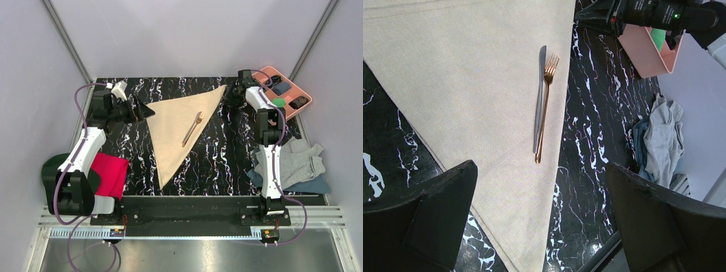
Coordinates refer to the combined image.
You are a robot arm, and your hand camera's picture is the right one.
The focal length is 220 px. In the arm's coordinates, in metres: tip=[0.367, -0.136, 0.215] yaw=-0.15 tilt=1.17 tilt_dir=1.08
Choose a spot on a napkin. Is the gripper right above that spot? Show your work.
Napkin: pixel (465, 84)
Spot straight below the gripper: (451, 171)
Offset right in the picture ≈ 0.007 m
Offset up in the picture ≈ 0.128 m
Picture right, in the arm's axes = (cos(yaw), sin(yaw)) = (cos(-0.15), sin(-0.15)) = (0.989, -0.149)
Picture up, in the arm's axes = (-sin(yaw), cos(yaw)) = (0.149, 0.989)
Move = offset right × picture right + offset up × picture up = 0.007 × (0.989, -0.149) + 0.128 × (0.149, 0.989) = (0.026, 0.126) m
Target = tip + move = (0.367, -0.136) + (0.026, 0.126) = (0.393, -0.010) m
Length of the move = √(0.026² + 0.126²) = 0.129 m
Lined up (within 0.02 m)? 0.129 ≥ 0.02, so no
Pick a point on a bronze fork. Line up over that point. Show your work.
Bronze fork: pixel (544, 108)
Spot straight below the gripper: (451, 171)
Offset right in the picture ≈ 0.156 m
Offset up in the picture ≈ 0.123 m
Picture right, in the arm's axes = (cos(yaw), sin(yaw)) = (cos(-0.15), sin(-0.15)) = (0.989, -0.149)
Picture up, in the arm's axes = (-sin(yaw), cos(yaw)) = (0.149, 0.989)
Move = offset right × picture right + offset up × picture up = 0.156 × (0.989, -0.149) + 0.123 × (0.149, 0.989) = (0.173, 0.098) m
Target = tip + move = (0.367, -0.136) + (0.173, 0.098) = (0.540, -0.038) m
Length of the move = √(0.173² + 0.098²) = 0.199 m
Lined up before the move (within 0.02 m)? 0.199 ≥ 0.02, so no
